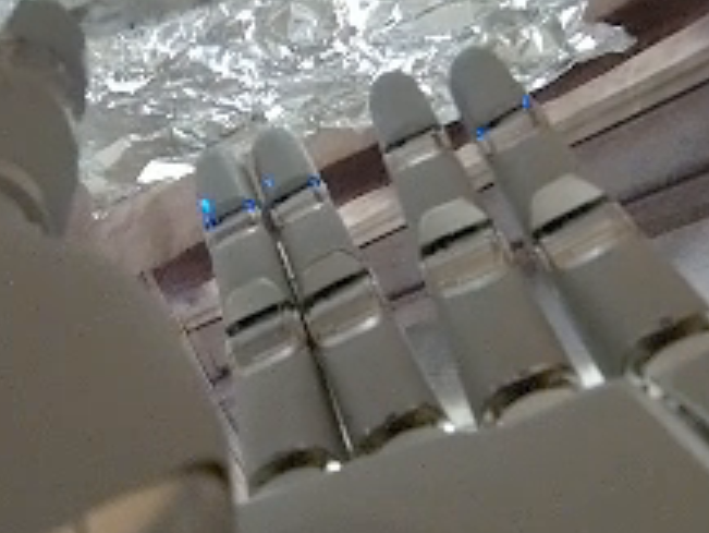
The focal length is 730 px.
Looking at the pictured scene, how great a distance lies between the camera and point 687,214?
1.685 ft

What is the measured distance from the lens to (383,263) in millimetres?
623

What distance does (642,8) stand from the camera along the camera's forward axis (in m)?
0.502

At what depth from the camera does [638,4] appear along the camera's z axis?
0.502 meters

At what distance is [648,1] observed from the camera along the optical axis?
500 millimetres

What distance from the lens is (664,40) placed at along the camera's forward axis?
0.500 metres
